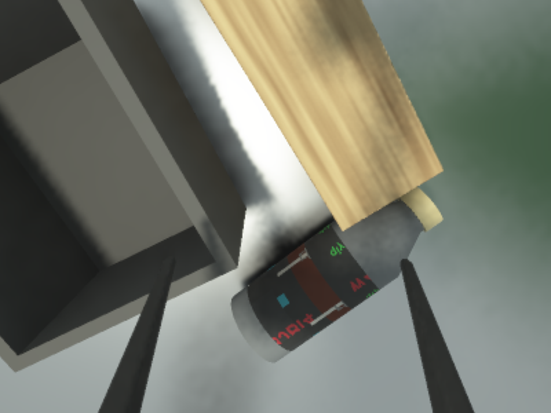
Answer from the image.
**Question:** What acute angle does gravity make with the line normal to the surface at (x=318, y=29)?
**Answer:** ~0°

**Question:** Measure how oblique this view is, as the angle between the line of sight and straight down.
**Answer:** ~16°

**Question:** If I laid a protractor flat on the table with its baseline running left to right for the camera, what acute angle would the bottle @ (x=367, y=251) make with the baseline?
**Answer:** ~39°

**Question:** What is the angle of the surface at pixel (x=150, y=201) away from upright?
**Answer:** ~90°

